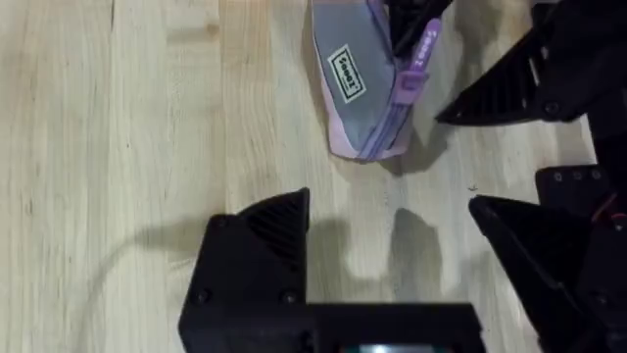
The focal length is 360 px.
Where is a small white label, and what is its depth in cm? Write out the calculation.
Location: (347, 75)
Endpoints: (337, 51), (356, 97)
Size in pixels = √((356 - 337)² + (97 - 51)²) = 50 px
Real size ≈ 4.0 cm
Distance from the camera = focal length × real size / size in pixels = 360 × 4.0 / 50 = 28.8 cm
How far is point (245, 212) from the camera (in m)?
0.170
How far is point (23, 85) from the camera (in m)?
0.293
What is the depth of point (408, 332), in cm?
10.1
